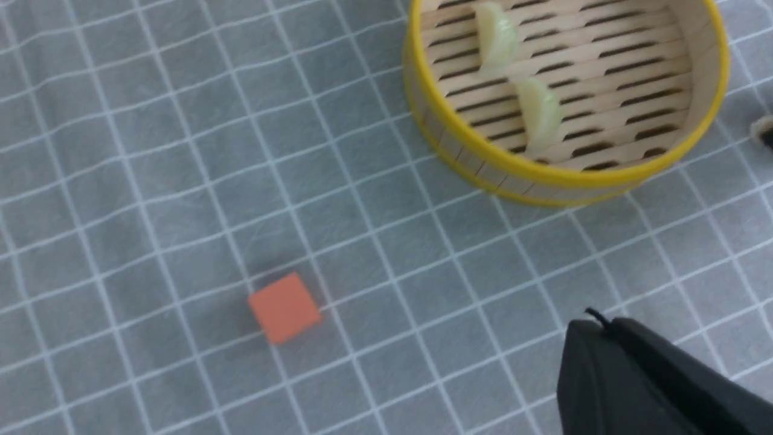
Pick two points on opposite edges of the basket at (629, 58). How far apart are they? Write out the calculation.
Real size ≈ 21.0 cm
Opposite edges: (409, 103), (720, 103)
Apparent size = 720 - 409 = 311 px
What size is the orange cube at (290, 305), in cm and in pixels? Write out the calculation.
Real size ≈ 3.6 cm
Opposite edges: (259, 323), (309, 295)
Apparent size = √((309 - 259)² + (323 - 295)²) = 57 px
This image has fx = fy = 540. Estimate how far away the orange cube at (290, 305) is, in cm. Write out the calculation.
Depth = focal length · real size / apparent size = 540 · 3.6 / 57 = 34.1 cm
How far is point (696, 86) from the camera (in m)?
0.399
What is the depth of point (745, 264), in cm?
40.4
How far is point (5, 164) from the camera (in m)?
0.400
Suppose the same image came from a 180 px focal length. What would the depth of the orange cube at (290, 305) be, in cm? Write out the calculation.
Depth = focal length · real size / apparent size = 180 · 3.6 / 57 = 11.4 cm
